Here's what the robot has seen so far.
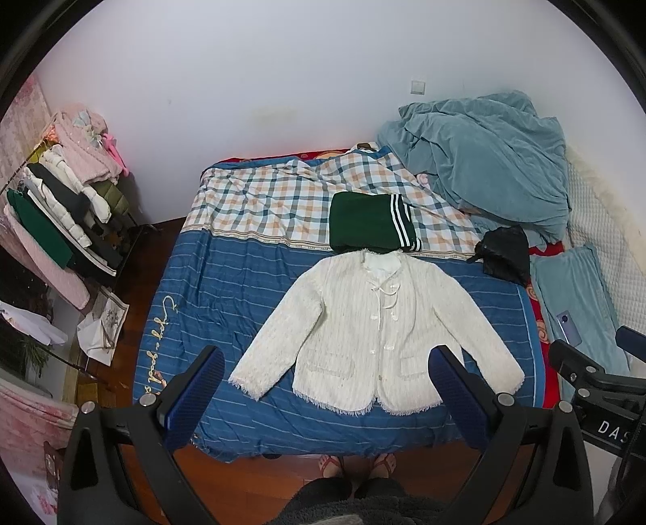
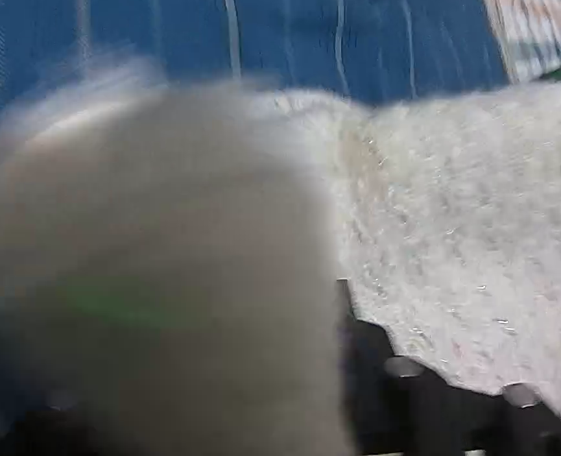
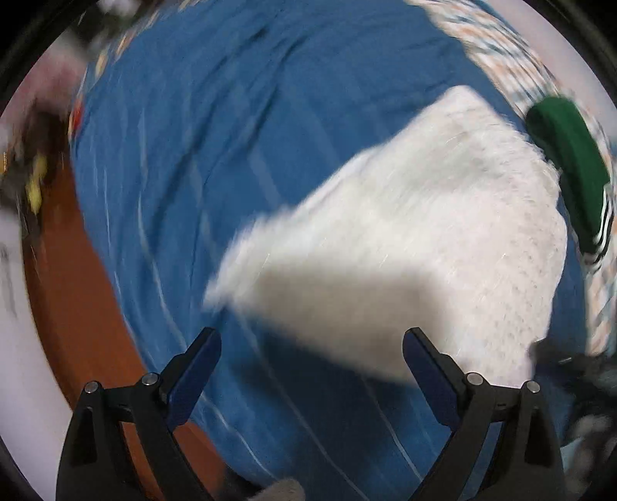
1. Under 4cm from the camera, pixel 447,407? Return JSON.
{"result": false}
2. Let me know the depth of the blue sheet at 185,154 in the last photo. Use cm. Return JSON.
{"result_cm": 21}
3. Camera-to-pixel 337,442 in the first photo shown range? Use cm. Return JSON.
{"result_cm": 55}
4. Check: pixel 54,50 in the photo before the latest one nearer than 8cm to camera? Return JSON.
{"result": false}
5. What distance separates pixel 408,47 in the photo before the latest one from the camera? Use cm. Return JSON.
{"result_cm": 26}
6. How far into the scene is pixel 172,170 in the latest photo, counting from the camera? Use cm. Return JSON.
{"result_cm": 22}
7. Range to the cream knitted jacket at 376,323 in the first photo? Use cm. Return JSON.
{"result_cm": 73}
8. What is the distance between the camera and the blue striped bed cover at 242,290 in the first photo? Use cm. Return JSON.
{"result_cm": 84}
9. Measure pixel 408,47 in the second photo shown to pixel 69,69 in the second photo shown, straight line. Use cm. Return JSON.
{"result_cm": 23}
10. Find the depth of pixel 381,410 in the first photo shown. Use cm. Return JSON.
{"result_cm": 58}
